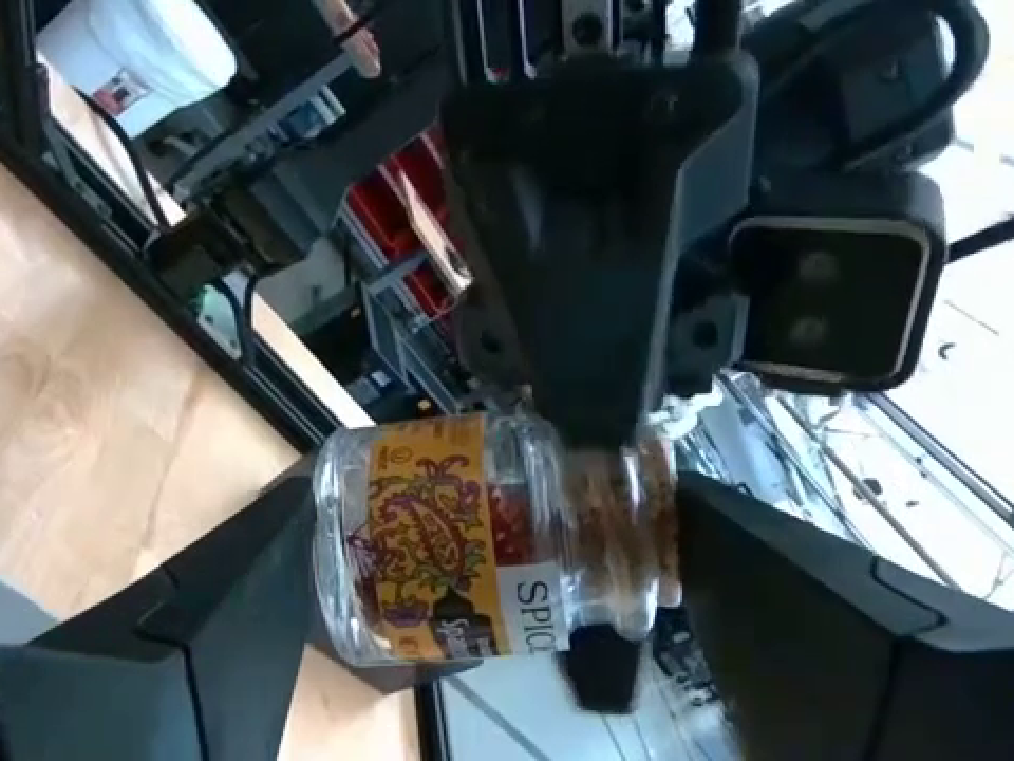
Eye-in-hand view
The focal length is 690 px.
To place the white bin at x=142, y=51 at the yellow label, the robot would have to move it horizontally to the right in the image.
From the camera's view, relative to the white bin at x=142, y=51, the jar is on the right.
Sliding the jar over to the white bin at x=142, y=51 would move it in the image in this vertical direction: up.
Along the camera's depth axis, the jar relative to the white bin at x=142, y=51 is closer.
In distance from the camera, the white bin at x=142, y=51 compared with the yellow label is farther.
Vertical direction of the white bin at x=142, y=51 from the yellow label in the frame: up
